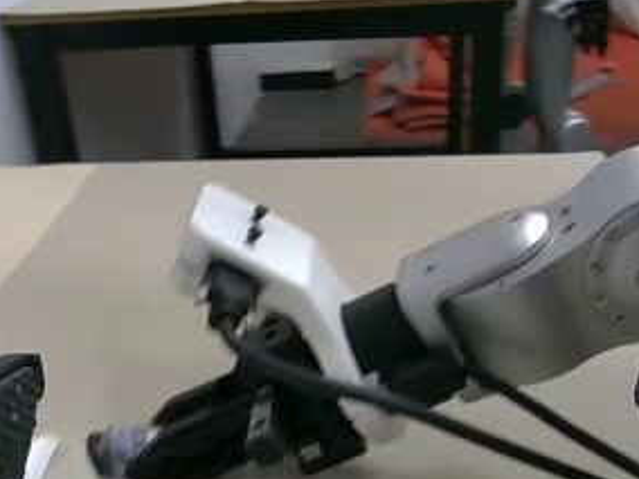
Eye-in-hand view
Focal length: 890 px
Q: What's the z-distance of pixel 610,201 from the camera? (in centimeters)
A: approx. 29.9 centimeters
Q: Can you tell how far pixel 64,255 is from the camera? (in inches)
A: approx. 23.3 inches
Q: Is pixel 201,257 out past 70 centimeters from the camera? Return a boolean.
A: false
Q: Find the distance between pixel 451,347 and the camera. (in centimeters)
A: approx. 32.8 centimeters
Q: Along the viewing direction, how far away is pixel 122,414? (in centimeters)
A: approx. 40.9 centimeters
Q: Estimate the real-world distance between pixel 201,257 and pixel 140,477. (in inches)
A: approx. 3.9 inches
